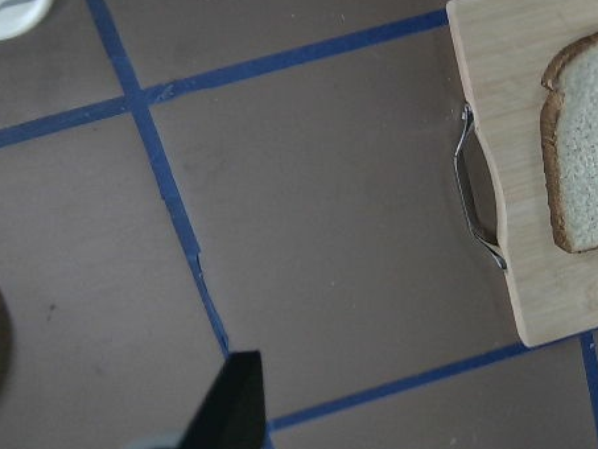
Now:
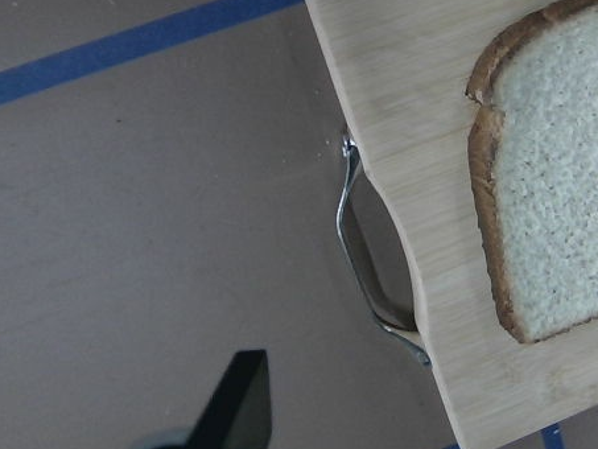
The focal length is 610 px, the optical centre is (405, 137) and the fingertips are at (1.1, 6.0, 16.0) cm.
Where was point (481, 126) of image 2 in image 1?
[549, 103]
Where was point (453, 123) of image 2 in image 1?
[532, 101]
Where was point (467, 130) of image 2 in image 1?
[541, 106]
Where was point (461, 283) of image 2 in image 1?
[530, 210]
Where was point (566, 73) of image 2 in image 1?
out of view
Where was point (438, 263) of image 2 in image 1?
[517, 194]
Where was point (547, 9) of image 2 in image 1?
[593, 35]
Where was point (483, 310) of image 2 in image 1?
[544, 232]
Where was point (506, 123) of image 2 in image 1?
[565, 100]
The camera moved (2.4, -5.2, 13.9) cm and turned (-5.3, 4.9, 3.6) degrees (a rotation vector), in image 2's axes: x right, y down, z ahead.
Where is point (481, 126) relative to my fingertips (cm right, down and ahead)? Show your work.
In image 1: (549, 103)
Lens distortion: small
With the camera's turn undone = (549, 103) rotated by (5.3, -4.9, -3.6) degrees = (492, 40)
Shift in y = 40 - 126 = -86 px
Pixels from centre = 40 - 137 = -97 px
Depth = (focal length · move down - pixels from centre · move ahead) / shift = (610 · (-5.2) - (-97) · 13.9) / (-86) = (-3172 - (-1348.3)) / (-86) = -1823.7 / (-86) = 21.2 cm
Right of the camera = (x - centre x) · depth / focal length = (481 - 405) · 21.2 / 610 = 2.6 cm
Down from the camera = (y - centre y) · depth / focal length = (126 - 137) · 21.2 / 610 = -0.4 cm
From the fingertips = (right, down, depth) - fingertips = (2.6, -0.4, 21.2) - (1.1, 6.0, 16.0) = (1.5, -6.4, 5.2) cm
Is that point where the fingertips would close? no
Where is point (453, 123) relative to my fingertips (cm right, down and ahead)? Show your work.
In image 1: (532, 101)
Lens distortion: small
With the camera's turn undone = (532, 101) rotated by (5.3, -4.9, -3.6) degrees = (475, 39)
Shift in y = 39 - 123 = -84 px
Pixels from centre = 39 - 137 = -98 px
Depth = (focal length · move down - pixels from centre · move ahead) / shift = (610 · (-5.2) - (-98) · 13.9) / (-84) = (-3172 - (-1362.2)) / (-84) = -1809.8 / (-84) = 21.5 cm
Right of the camera = (x - centre x) · depth / focal length = (453 - 405) · 21.5 / 610 = 1.7 cm
Down from the camera = (y - centre y) · depth / focal length = (123 - 137) · 21.5 / 610 = -0.5 cm
From the fingertips = (right, down, depth) - fingertips = (1.7, -0.5, 21.5) - (1.1, 6.0, 16.0) = (0.6, -6.5, 5.5) cm
Is that point where the fingertips would close? no
